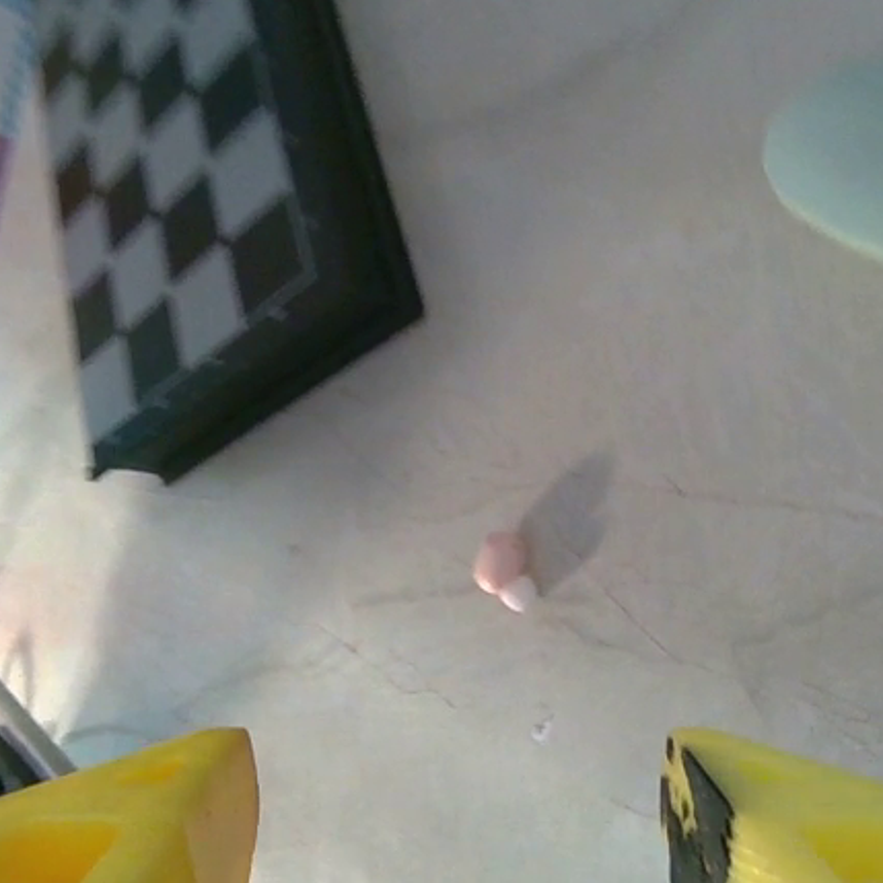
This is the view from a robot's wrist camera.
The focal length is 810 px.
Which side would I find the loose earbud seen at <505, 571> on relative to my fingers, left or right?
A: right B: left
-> A: right
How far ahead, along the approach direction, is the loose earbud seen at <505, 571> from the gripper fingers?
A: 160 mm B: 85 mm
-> A: 160 mm
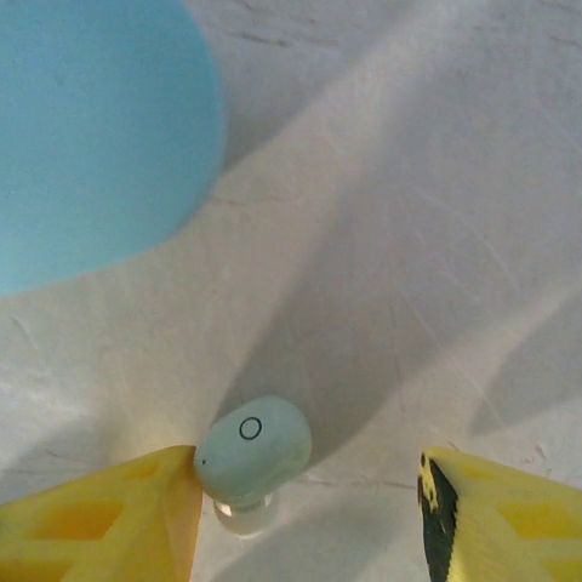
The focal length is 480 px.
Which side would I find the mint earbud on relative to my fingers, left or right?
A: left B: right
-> A: left
